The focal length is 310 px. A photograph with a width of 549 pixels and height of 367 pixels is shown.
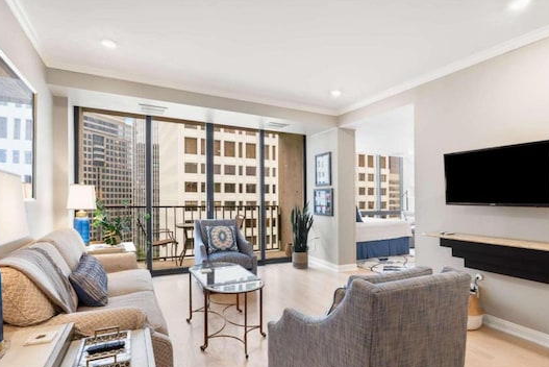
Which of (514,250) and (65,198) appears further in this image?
(65,198)

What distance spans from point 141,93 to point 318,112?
2.67 m

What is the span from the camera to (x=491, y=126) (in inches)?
121

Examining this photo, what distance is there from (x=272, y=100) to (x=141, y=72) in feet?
5.92

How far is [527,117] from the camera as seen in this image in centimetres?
281

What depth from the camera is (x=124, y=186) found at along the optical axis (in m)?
5.12

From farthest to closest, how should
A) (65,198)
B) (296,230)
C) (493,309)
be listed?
1. (296,230)
2. (65,198)
3. (493,309)

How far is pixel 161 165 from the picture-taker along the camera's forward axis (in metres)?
5.31

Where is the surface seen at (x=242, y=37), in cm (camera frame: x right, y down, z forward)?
(-29, -135, 298)

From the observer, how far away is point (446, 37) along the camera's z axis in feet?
9.51

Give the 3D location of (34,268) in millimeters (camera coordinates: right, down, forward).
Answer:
(-1266, 453, 1703)

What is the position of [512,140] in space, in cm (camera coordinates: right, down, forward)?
(224, -41, 290)

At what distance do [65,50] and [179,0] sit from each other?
64.3 inches

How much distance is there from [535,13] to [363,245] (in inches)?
167

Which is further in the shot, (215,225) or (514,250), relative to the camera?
(215,225)

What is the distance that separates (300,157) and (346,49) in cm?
325

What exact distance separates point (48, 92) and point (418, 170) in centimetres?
439

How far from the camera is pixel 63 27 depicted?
289 centimetres

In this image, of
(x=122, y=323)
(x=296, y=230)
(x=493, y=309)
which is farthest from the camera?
(x=296, y=230)

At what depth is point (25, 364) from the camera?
116 centimetres

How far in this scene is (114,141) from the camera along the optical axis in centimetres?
501

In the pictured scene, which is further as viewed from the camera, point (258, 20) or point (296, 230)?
point (296, 230)

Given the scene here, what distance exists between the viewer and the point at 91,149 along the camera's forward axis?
15.7ft
